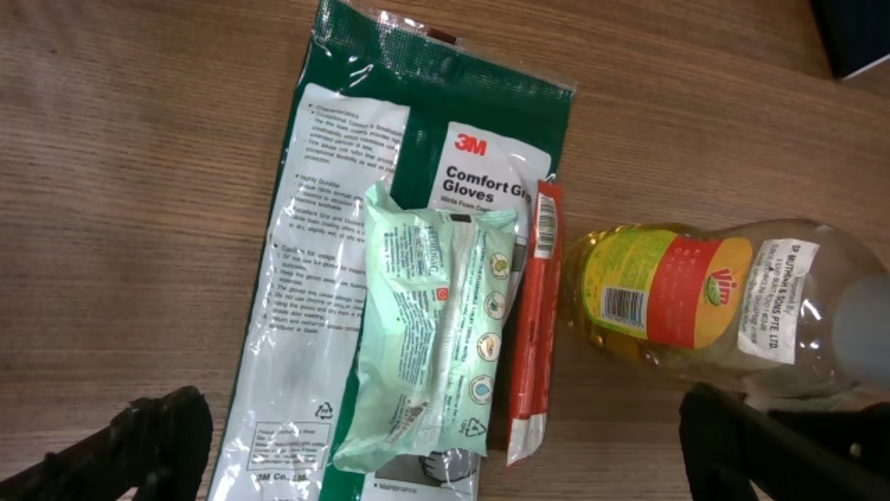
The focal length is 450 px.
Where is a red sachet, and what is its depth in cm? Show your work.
Pixel: (536, 320)
Opposite edges: (523, 458), (547, 181)
Span in pixels = sqrt((547 - 523)^2 + (458 - 181)^2) = 278 px
Physical span: about 14.4 cm
Depth = focal length * physical span / span in pixels = 450 * 14.4 / 278 = 23.3 cm
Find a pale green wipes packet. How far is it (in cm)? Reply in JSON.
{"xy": [423, 334], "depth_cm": 19.1}
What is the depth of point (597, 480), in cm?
26.2
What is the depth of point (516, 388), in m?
0.23
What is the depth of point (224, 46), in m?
0.21
